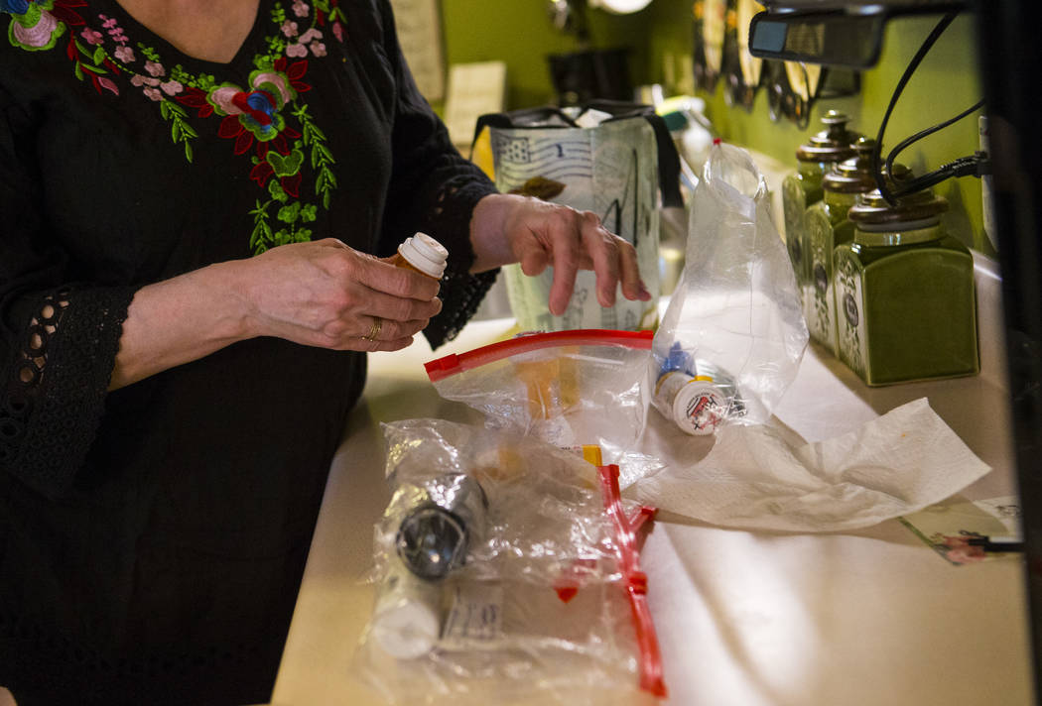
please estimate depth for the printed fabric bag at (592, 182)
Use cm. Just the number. 141.8
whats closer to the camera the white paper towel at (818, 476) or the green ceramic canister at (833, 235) white paper towel
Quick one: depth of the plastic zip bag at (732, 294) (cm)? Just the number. 116.6
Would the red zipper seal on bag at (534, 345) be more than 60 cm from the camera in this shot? yep
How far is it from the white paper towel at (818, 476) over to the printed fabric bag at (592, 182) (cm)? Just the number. 48.5
